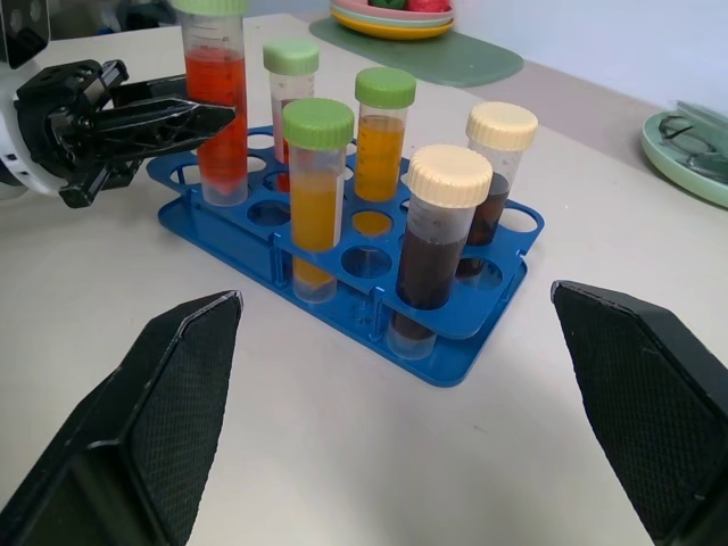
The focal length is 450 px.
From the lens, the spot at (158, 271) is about 11.3 in away.
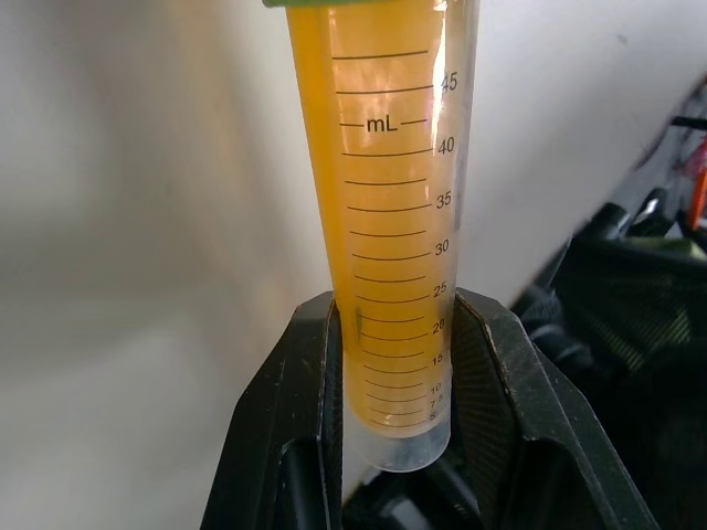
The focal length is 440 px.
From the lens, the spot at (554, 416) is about 2.5 in away.
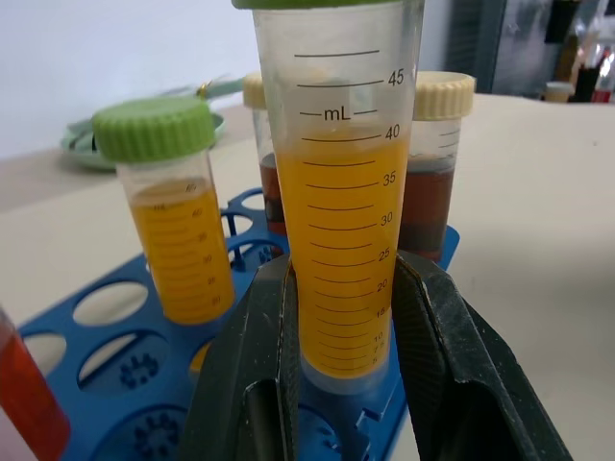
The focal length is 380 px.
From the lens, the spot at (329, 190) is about 2.8 in away.
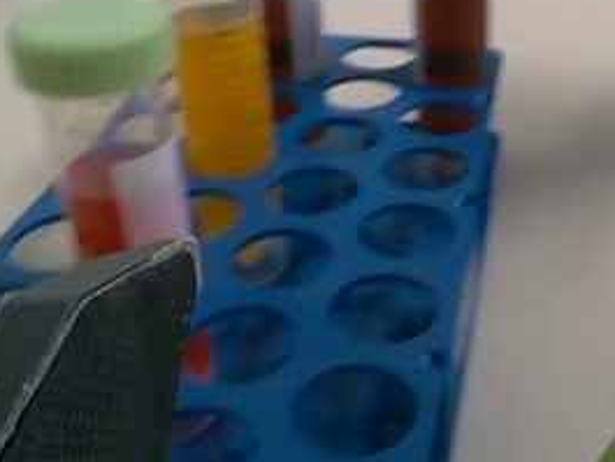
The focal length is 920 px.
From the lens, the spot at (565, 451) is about 9.4 in away.
